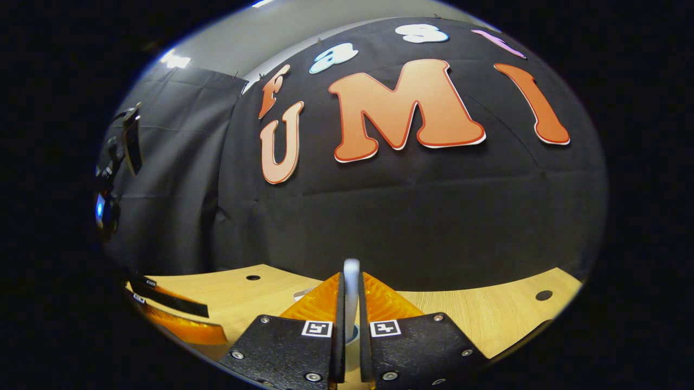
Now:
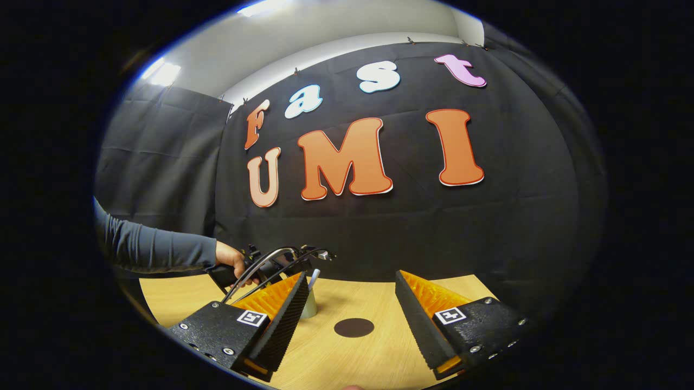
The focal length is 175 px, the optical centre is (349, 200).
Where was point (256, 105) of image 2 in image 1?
[274, 74]
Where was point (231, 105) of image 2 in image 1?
[245, 81]
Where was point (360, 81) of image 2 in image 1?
[401, 35]
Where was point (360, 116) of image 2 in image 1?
[415, 58]
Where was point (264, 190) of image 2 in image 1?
[279, 160]
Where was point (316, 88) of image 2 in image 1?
[348, 44]
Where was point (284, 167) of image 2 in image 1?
[308, 123]
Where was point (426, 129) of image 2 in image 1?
[500, 77]
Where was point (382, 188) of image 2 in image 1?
[471, 138]
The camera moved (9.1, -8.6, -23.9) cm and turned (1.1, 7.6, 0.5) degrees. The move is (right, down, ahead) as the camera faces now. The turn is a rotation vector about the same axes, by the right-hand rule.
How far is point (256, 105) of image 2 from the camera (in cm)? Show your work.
In image 1: (274, 74)
Lens distortion: too large to triangulate
Depth by eye ≈ 82.6 cm
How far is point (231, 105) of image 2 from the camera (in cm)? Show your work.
In image 1: (245, 81)
Lens distortion: too large to triangulate
Depth by eye ≈ 88.4 cm
